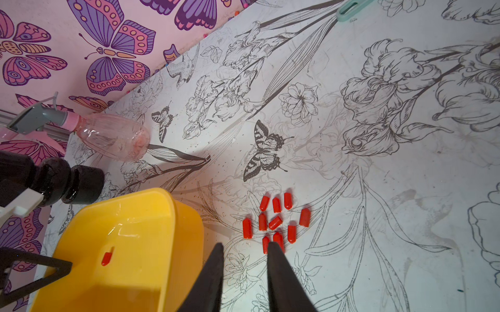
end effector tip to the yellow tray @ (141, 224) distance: 11.3 inches
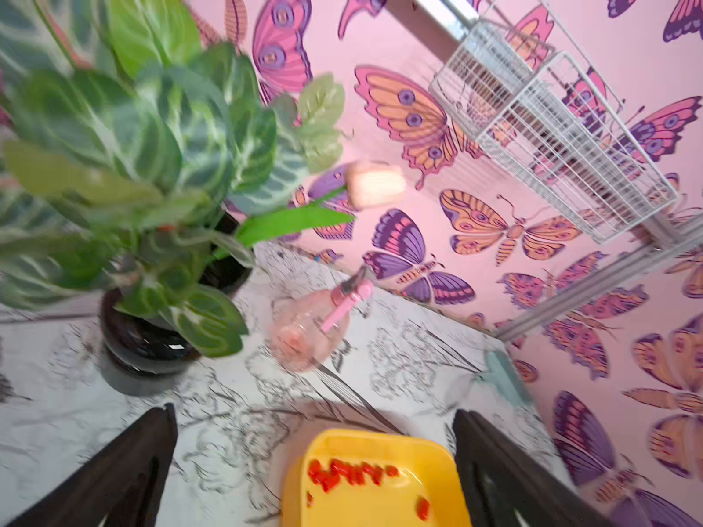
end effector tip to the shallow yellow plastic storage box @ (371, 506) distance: 13.6 inches
